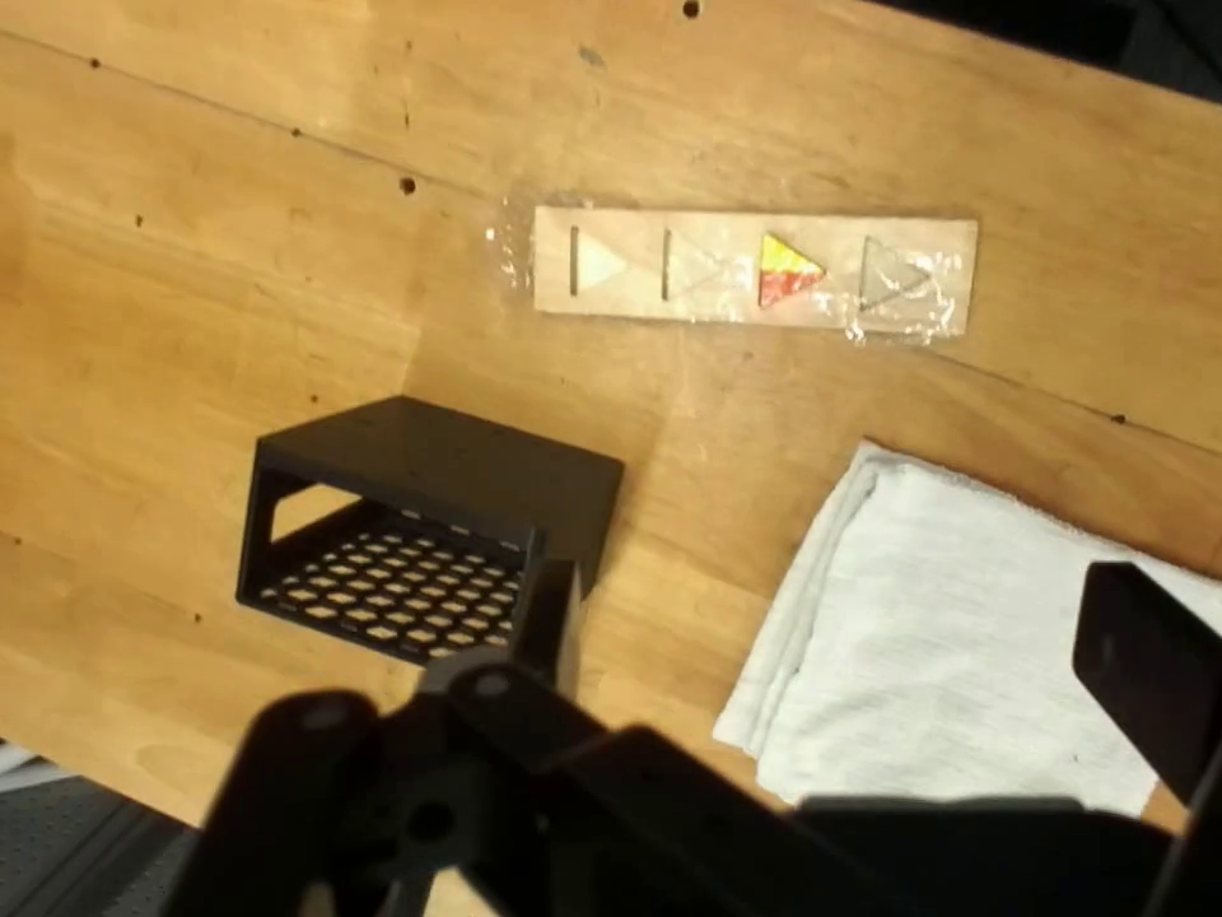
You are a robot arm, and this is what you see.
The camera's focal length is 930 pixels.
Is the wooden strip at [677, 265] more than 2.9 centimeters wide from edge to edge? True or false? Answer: True
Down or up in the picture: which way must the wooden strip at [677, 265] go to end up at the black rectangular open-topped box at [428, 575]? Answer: Down
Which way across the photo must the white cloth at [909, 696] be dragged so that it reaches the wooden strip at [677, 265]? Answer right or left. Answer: Left
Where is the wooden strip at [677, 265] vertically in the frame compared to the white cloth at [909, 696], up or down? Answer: Up
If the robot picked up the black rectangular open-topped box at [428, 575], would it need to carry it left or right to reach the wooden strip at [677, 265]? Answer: Right
